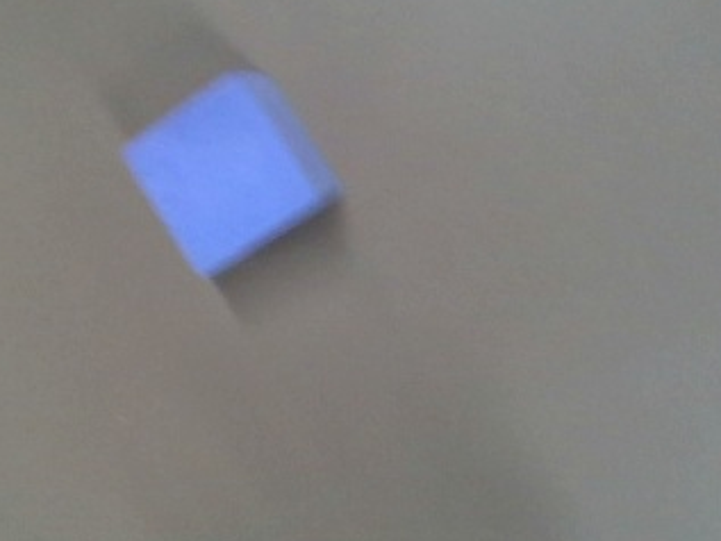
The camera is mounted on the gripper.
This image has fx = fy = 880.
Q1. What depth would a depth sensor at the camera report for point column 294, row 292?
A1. From the viewpoint of this photo, point column 294, row 292 is 419 millimeters away.

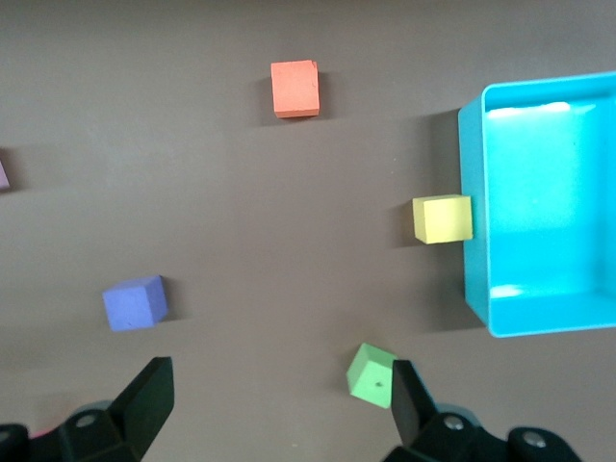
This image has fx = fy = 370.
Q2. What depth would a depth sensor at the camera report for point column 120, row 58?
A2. From the viewpoint of this photo, point column 120, row 58 is 534 millimeters away.

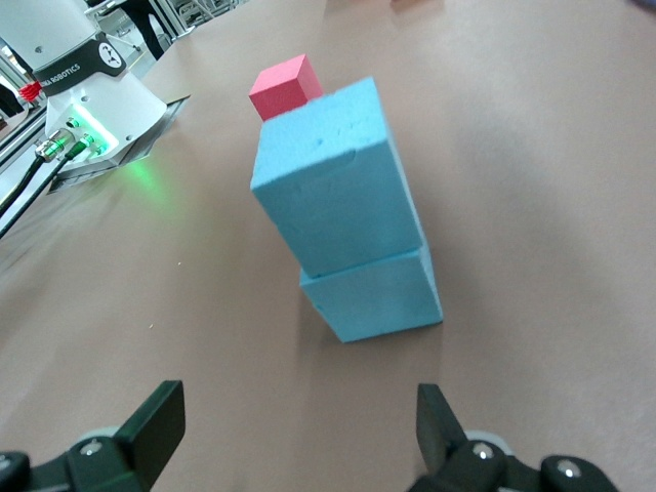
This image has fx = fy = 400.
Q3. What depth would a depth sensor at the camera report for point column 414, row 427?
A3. From the viewpoint of this photo, point column 414, row 427 is 196 millimeters away.

